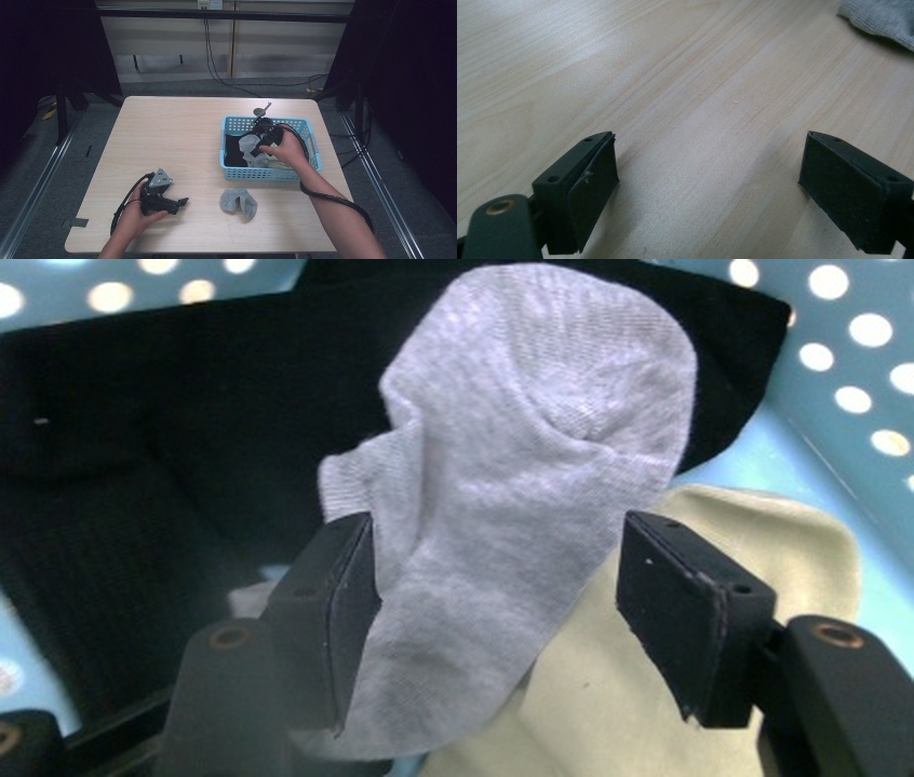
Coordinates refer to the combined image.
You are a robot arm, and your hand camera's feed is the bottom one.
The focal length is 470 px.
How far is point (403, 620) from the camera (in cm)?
13.2
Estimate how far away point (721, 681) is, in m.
0.070
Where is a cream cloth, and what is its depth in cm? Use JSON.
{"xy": [604, 691], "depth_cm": 13.7}
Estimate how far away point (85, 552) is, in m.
0.115
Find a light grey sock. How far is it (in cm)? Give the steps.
Location: (518, 485)
Edge pixels: (367, 441), (576, 598)
Size in pixels = √((576 - 367)² + (598 - 441)²) = 261 px
True size ≈ 7.2 cm
Depth = focal length × true size / size in pixels = 470 × 7.2 / 261 = 13.0 cm
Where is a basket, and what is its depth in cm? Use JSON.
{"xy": [862, 389], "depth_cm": 12.1}
